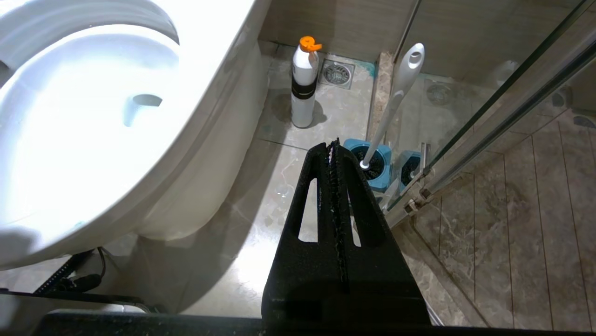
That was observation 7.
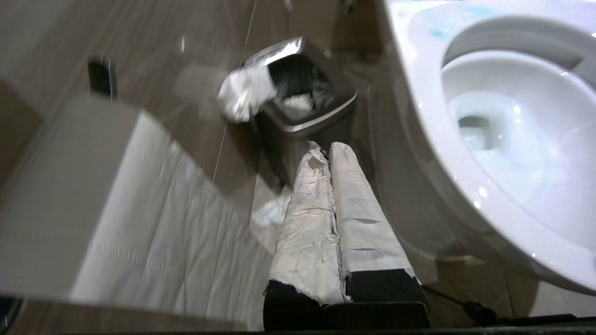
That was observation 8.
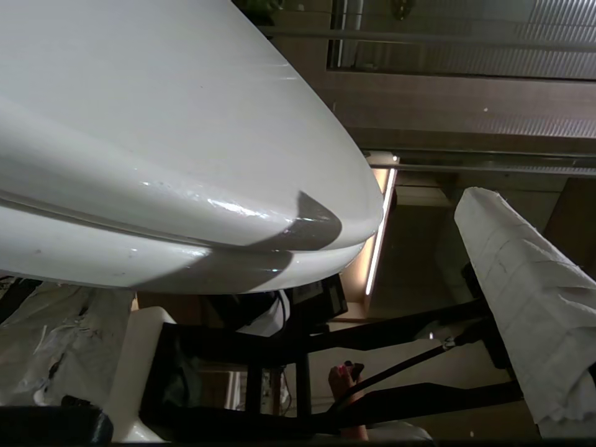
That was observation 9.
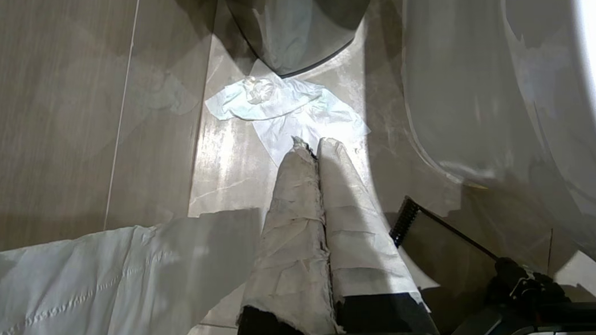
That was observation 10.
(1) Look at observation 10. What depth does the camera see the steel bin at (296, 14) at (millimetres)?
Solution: 417
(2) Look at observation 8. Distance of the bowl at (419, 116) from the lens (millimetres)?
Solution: 401
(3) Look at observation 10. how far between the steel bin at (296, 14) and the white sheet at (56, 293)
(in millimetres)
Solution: 378
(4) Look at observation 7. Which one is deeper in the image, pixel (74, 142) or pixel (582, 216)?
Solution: pixel (582, 216)
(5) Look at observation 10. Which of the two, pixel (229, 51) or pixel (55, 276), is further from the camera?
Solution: pixel (229, 51)
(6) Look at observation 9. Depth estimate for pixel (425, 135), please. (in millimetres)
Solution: 1212
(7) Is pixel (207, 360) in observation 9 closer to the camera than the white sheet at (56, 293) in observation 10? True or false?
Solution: false
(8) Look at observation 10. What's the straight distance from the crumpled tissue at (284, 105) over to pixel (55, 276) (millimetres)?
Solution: 521
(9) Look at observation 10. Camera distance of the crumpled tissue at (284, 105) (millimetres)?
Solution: 612
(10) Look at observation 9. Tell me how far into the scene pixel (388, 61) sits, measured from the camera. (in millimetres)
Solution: 1541
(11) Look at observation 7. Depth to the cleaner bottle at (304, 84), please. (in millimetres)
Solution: 665
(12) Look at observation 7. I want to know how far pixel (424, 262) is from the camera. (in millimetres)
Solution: 625
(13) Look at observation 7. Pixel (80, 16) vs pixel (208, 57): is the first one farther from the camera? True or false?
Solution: true
